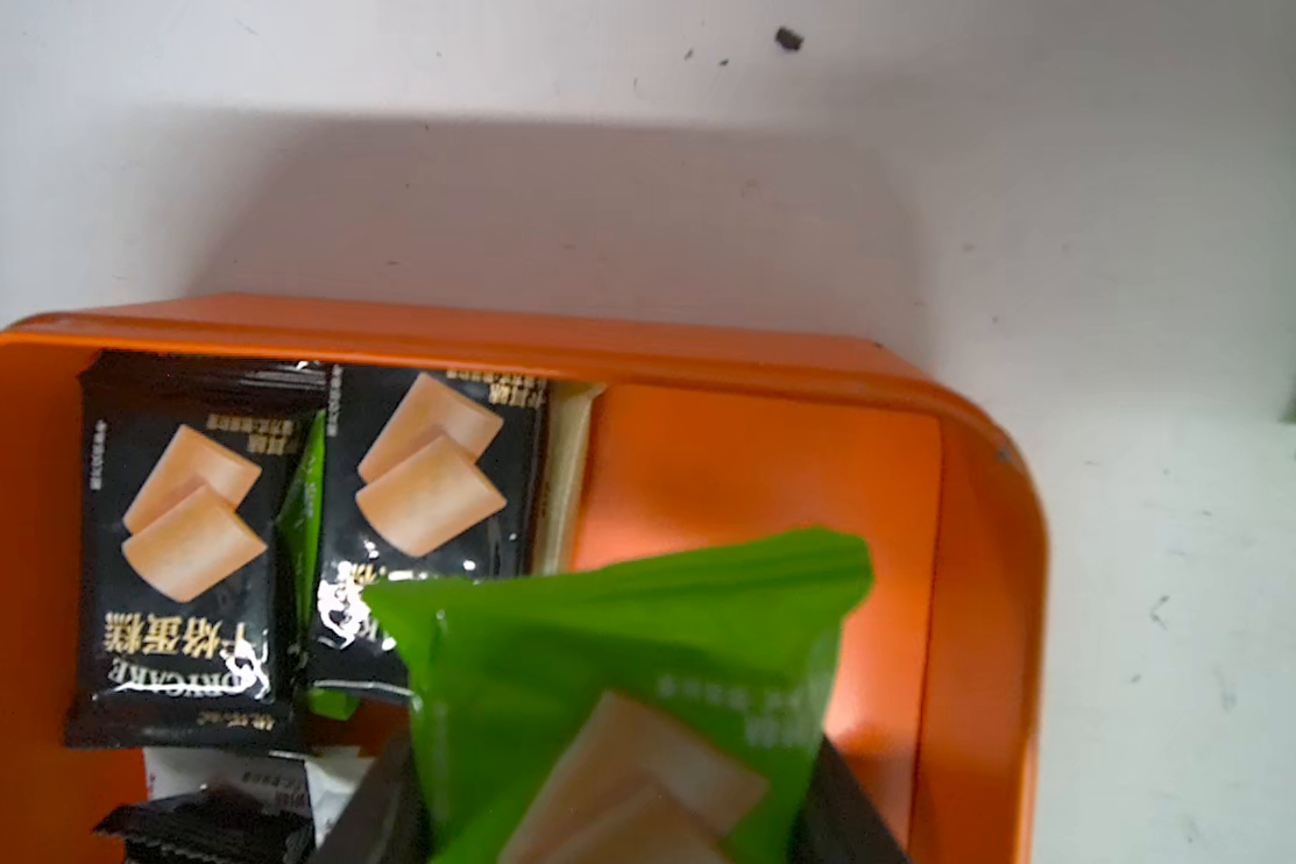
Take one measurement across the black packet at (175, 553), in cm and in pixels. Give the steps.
Actual size ≈ 4.2 cm
Edge pixels: (82, 549), (288, 558)
Size in pixels = √((288 − 82)² + (558 − 549)²) = 206 px
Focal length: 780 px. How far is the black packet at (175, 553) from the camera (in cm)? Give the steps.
Distance = focal length × actual size / size in pixels = 780 × 4.2 / 206 = 15.9 cm
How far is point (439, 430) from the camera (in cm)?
15.0
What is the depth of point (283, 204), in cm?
18.0
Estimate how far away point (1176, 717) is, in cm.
16.5
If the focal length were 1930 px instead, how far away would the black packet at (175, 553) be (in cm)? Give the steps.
Distance = focal length × actual size / size in pixels = 1930 × 4.2 / 206 = 39.3 cm
